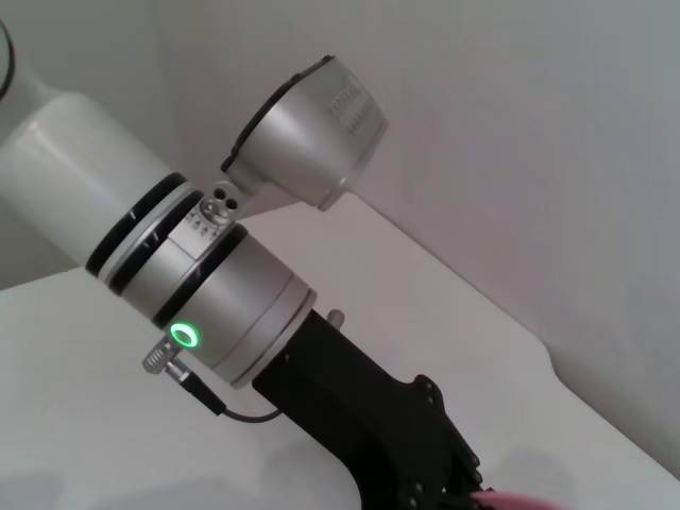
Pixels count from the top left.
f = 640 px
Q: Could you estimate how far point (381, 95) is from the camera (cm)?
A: The depth is 69.1 centimetres.
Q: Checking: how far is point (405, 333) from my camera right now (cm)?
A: Around 60.3 centimetres.
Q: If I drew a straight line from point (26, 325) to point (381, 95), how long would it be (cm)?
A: Somewhere around 43.4 centimetres.
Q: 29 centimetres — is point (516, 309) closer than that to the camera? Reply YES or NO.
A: NO
